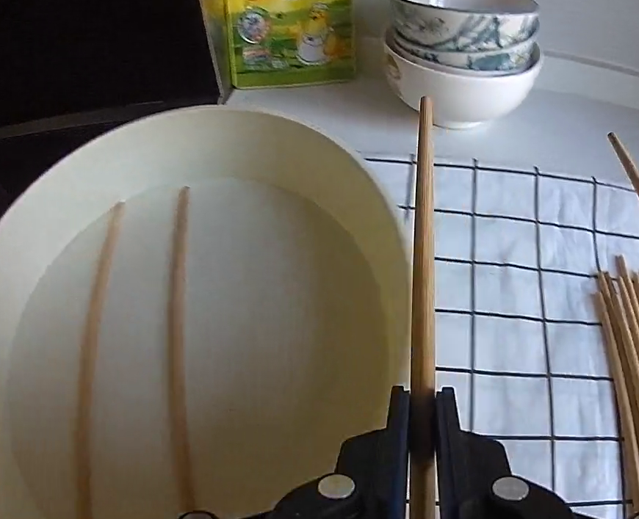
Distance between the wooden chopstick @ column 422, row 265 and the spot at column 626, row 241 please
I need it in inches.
9.4 in

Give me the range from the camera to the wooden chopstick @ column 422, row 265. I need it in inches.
5.6 in

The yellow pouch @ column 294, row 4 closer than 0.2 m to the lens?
nope

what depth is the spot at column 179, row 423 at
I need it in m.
0.221 m

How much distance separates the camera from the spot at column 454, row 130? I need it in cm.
37.7 cm

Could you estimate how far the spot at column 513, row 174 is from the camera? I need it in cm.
30.9 cm

